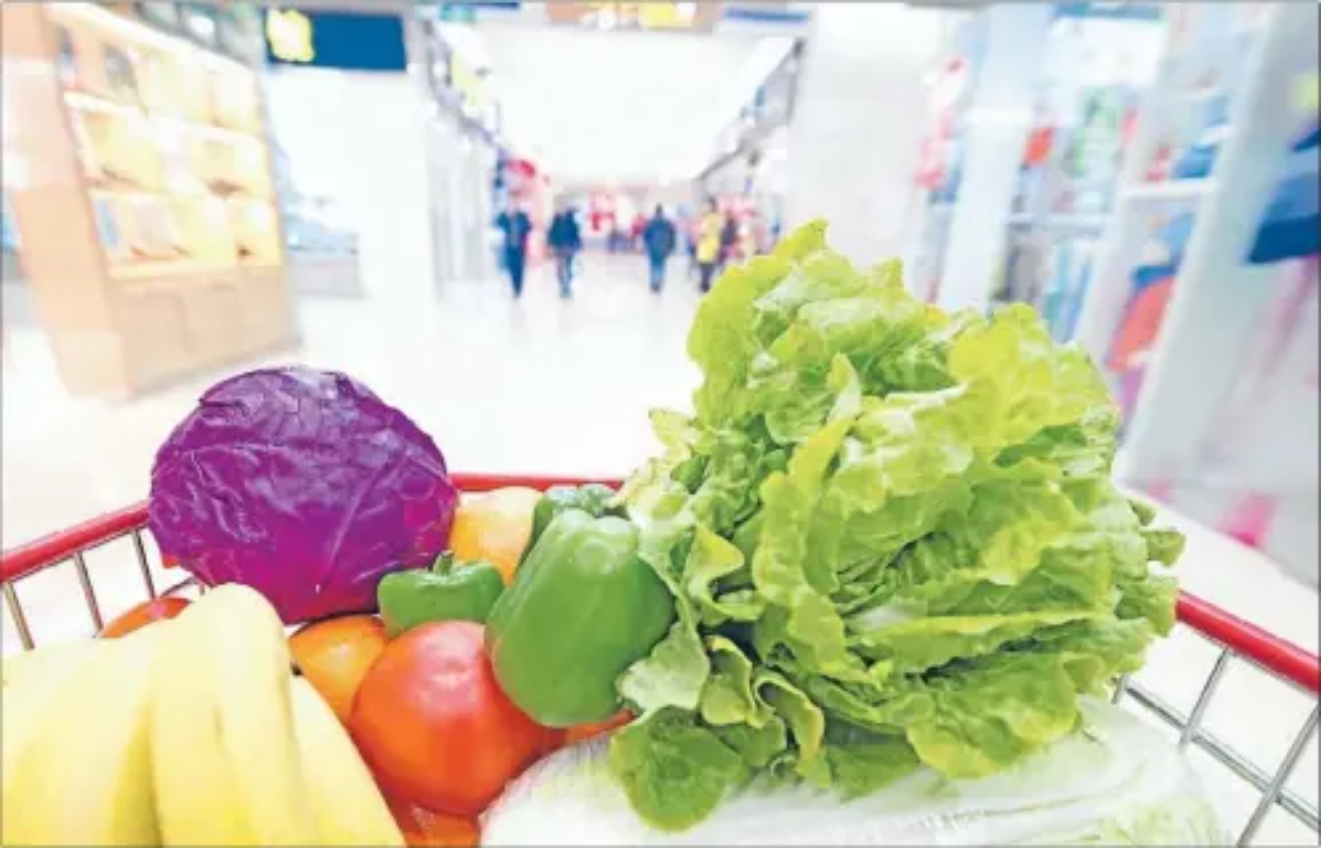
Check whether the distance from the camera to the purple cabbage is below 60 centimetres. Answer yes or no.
Yes

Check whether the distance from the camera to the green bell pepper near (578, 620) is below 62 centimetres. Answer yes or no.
Yes

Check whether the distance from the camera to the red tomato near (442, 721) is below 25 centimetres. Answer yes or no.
No

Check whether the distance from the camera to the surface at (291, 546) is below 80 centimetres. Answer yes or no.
Yes

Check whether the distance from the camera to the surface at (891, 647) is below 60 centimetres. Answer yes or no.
Yes

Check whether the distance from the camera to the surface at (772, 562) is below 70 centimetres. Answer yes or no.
Yes

